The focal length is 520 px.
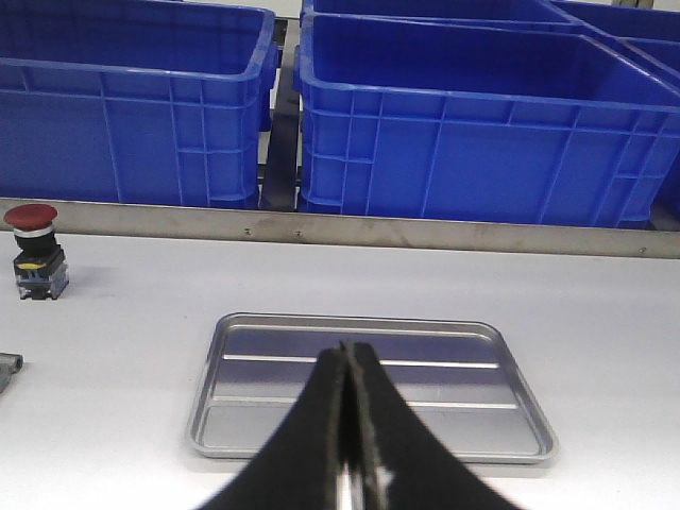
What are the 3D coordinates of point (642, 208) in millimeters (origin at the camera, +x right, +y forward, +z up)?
(346, 598, 39)

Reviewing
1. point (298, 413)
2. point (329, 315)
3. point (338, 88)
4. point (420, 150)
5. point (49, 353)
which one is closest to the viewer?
point (298, 413)

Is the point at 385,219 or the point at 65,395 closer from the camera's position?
the point at 65,395

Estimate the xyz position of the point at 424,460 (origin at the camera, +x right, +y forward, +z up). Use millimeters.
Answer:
(12, 71, -29)

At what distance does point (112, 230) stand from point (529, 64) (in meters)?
0.64

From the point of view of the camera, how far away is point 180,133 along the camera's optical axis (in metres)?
0.53

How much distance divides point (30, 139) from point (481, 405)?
491 mm

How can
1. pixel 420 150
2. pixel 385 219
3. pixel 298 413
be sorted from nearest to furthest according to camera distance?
pixel 298 413
pixel 420 150
pixel 385 219

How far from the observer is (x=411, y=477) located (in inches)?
2.65

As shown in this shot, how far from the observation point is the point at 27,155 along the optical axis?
54.0 centimetres

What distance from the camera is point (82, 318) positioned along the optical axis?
437 millimetres

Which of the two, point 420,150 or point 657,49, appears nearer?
point 420,150

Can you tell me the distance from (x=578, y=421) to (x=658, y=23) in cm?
92.8

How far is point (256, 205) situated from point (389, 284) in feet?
0.60

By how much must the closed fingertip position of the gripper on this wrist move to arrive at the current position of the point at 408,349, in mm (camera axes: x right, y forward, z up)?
(56, 315, -56)

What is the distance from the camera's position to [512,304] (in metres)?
0.51

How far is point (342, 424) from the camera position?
0.09 meters

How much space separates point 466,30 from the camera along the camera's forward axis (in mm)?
777

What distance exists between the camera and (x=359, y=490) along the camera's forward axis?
85 millimetres

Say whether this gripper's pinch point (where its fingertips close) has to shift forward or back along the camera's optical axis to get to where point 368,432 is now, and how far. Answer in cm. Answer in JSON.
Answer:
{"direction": "back", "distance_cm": 3.7}

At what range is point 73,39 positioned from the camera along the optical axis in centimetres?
76.5

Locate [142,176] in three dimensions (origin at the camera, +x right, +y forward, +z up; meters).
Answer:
(-0.206, 0.557, 0.070)

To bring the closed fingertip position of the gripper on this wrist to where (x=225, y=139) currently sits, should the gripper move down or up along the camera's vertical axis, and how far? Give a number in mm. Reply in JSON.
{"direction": "up", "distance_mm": 137}

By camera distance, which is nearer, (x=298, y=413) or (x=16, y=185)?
(x=298, y=413)

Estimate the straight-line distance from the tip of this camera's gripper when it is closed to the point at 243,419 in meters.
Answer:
0.26

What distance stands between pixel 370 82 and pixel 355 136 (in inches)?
12.23

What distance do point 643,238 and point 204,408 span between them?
0.52m
